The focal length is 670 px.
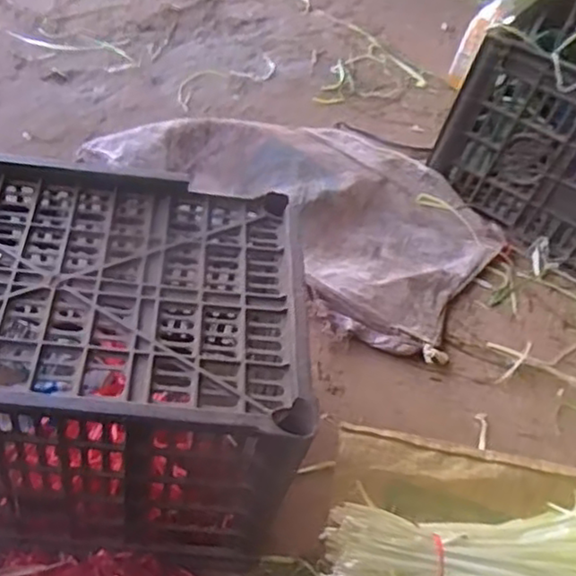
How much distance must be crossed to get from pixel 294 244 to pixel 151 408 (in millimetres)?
266

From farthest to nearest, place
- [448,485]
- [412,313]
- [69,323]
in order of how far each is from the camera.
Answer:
[412,313], [448,485], [69,323]

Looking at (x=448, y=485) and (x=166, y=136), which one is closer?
(x=448, y=485)

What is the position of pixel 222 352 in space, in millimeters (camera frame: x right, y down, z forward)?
(-63, 62, 627)

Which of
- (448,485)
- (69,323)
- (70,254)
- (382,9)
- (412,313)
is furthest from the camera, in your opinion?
(382,9)

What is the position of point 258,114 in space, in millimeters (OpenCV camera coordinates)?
(-70, -347, 1430)

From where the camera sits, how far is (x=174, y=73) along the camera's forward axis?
1.463m

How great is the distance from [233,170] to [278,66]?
0.425m

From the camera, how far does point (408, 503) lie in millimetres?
857

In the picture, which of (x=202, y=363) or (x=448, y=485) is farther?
(x=448, y=485)

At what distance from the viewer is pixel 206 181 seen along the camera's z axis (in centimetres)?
119.6

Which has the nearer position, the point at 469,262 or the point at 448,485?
the point at 448,485

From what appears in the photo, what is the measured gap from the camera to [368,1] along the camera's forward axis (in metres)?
1.828

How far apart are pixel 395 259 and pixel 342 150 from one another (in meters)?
0.241

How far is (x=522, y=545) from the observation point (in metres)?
0.723

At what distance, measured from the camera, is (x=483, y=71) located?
116.9cm

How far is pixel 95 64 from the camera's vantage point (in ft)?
4.697

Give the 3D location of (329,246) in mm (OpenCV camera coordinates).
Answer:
(61, -63, 1148)

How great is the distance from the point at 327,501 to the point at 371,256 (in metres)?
0.471

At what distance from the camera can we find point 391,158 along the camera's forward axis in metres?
1.294

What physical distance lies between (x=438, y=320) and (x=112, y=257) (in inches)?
22.82

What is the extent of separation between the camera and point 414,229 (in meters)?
1.234

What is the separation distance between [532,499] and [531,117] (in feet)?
1.963
